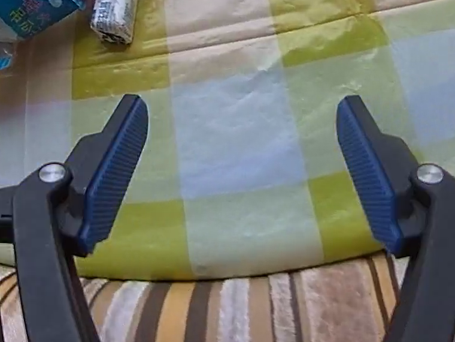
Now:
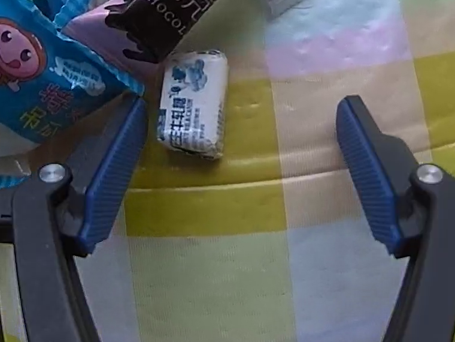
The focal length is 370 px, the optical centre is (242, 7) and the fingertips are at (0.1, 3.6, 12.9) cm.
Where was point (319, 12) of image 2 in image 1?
out of view
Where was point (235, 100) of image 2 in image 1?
[142, 9]
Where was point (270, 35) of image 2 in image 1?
out of view
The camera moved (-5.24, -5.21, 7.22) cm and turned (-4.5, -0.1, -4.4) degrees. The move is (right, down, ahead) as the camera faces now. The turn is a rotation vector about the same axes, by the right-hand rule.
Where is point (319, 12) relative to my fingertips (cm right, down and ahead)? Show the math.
Same point in image 1: out of view, so can't triangulate
Depth ≈ 14.3 cm
Right of the camera = (x − centre x) × depth / focal length = (319 − 242) × 14.3 / 370 = 3.0 cm
Down from the camera = (y − centre y) × depth / focal length = (12 − 7) × 14.3 / 370 = 0.2 cm
Offset = (right, down, depth) − fingertips = (3.0, 0.2, 14.3) − (0.1, 3.6, 12.9) = (2.9, -3.4, 1.4) cm
Between the fingers? no
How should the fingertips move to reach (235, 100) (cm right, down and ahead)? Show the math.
Same point in image 1: (142, 9)
Lens distortion: small
Without the rotation = (142, 9) rotated by (4.5, 0.1, 4.4) degrees = (144, -28)
Disparity in y = -28 − 100 = -128 px
Pixels from centre = -28 − 7 = -35 px
Depth = (focal length × move down − pixels from centre × move ahead) / disparity = (370 × (-5.21) − (-35) × 7.22) / (-128) = (-1927.7 − (-252.7)) / (-128) = -1675 / (-128) = 13.1 cm
Right of the camera = (x − centre x) × depth / focal length = (235 − 242) × 13.1 / 370 = -0.2 cm
Down from the camera = (y − centre y) × depth / focal length = (100 − 7) × 13.1 / 370 = 3.3 cm
Offset = (right, down, depth) − fingertips = (-0.2, 3.3, 13.1) − (0.1, 3.6, 12.9) = (-0.3, -0.3, 0.2) cm
Between the fingers? yes
